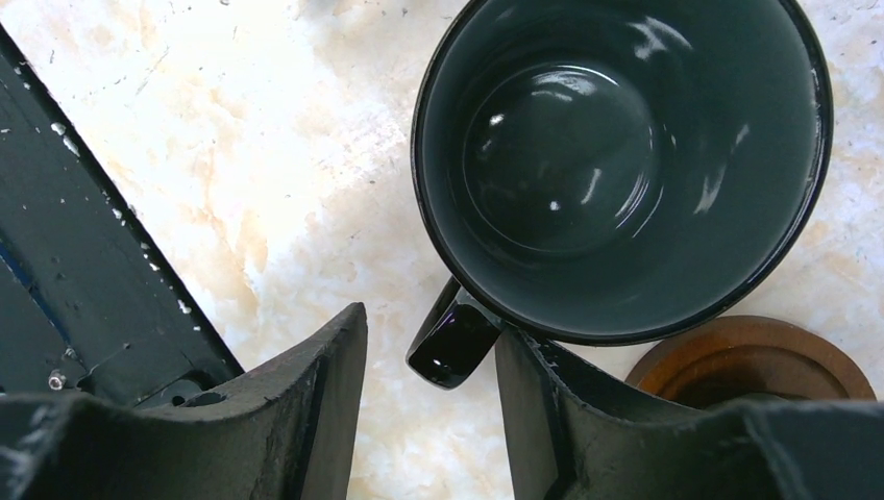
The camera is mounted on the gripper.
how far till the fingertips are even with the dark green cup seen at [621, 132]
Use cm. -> 5.3 centimeters
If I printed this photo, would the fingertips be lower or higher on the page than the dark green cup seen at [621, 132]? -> lower
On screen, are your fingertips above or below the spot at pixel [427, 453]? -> above
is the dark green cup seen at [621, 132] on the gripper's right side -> yes
